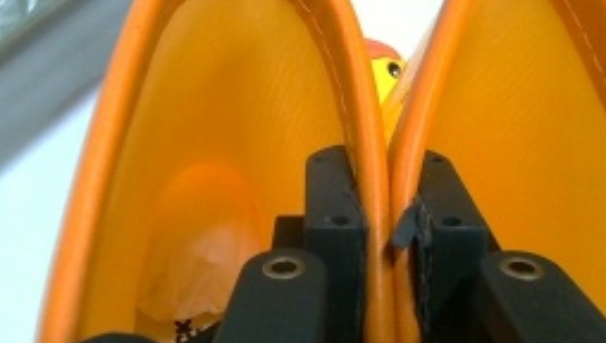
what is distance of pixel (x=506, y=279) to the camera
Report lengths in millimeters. The depth is 71 millimeters.
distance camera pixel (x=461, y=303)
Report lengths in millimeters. Somewhere near 83 millimeters.
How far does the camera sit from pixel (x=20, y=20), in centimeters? The camera is 28.6 centimeters from pixel (x=20, y=20).
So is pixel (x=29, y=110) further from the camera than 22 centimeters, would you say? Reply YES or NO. YES
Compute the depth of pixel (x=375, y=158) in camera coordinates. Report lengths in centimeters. Around 10.2 centimeters.
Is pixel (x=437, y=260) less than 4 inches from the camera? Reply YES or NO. YES
